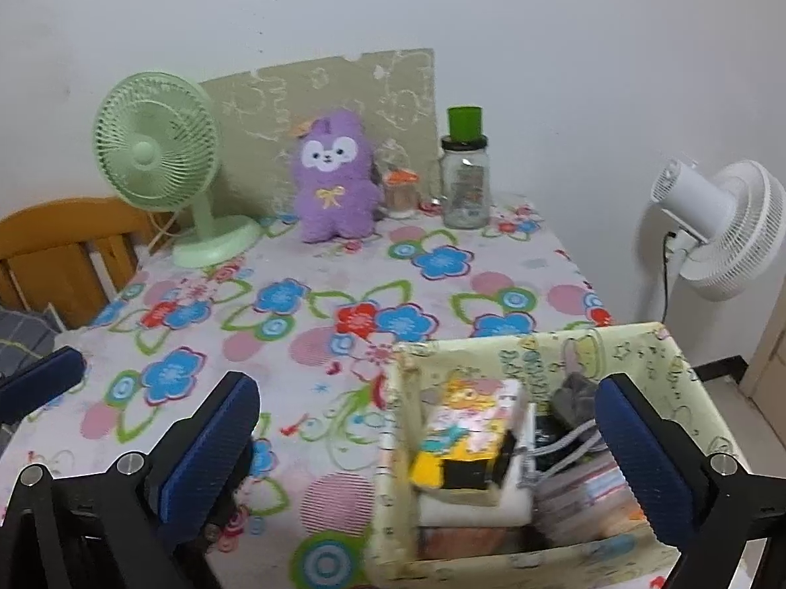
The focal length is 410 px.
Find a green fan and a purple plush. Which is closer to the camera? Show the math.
Green fan: at (155, 125), depth ≈ 44.5 cm
Purple plush: at (338, 197), depth ≈ 61.8 cm
Comparison: 44.5 < 61.8
Answer: green fan
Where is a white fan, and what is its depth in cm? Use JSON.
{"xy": [732, 217], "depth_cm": 59.2}
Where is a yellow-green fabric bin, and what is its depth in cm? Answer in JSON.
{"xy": [644, 352], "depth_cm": 26.8}
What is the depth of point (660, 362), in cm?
24.8
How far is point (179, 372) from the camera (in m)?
0.383
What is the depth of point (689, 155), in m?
0.747
